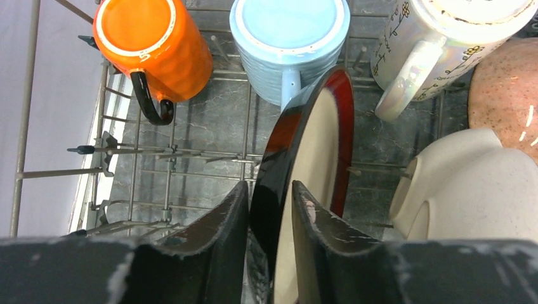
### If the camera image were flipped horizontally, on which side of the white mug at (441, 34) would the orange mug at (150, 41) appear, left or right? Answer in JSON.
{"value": "right"}

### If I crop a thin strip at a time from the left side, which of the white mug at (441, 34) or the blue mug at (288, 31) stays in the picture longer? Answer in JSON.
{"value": "the white mug"}

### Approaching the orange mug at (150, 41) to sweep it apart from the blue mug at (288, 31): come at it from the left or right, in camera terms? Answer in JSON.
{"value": "right"}

